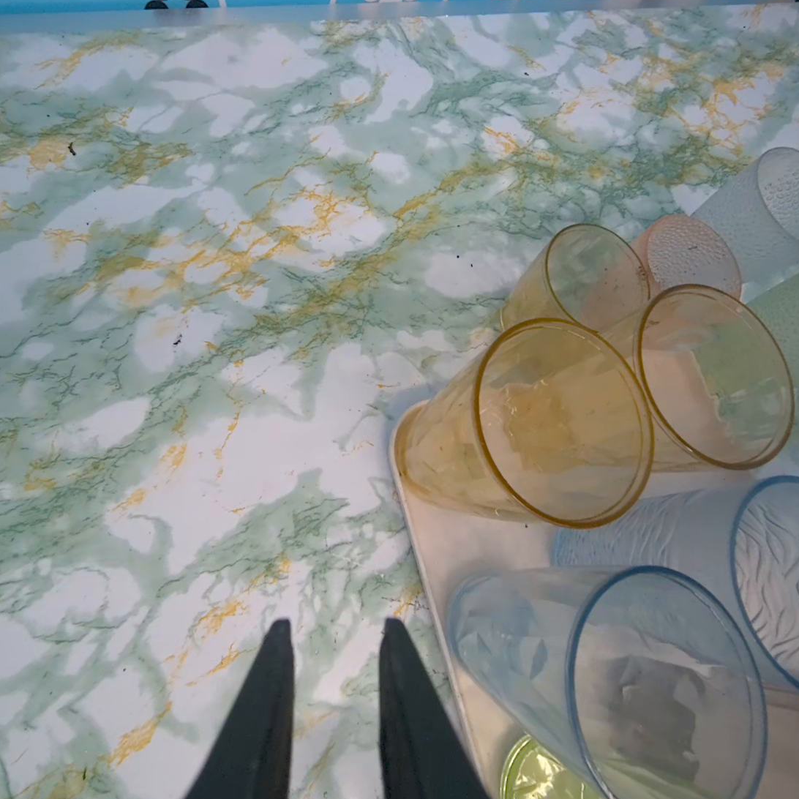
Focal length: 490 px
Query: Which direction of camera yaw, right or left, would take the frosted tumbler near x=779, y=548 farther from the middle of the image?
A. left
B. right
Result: A
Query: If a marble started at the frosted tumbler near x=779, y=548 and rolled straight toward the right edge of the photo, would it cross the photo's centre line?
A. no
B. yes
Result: A
